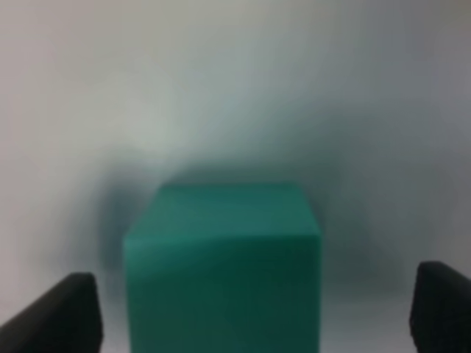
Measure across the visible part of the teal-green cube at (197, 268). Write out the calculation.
Actual size ≈ 4.3 cm
Edge pixels: (125, 268), (320, 268)
Apparent size = 320 − 125 = 195 px
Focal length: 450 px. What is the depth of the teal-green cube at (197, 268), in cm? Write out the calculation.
Depth = focal length × actual size / apparent size = 450 × 4.3 / 195 = 9.9 cm
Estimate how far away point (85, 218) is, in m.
0.140
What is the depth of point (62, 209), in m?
0.138
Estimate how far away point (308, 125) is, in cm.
13.5
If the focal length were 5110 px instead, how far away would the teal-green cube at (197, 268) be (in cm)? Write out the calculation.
Depth = focal length × actual size / apparent size = 5110 × 4.3 / 195 = 112.7 cm
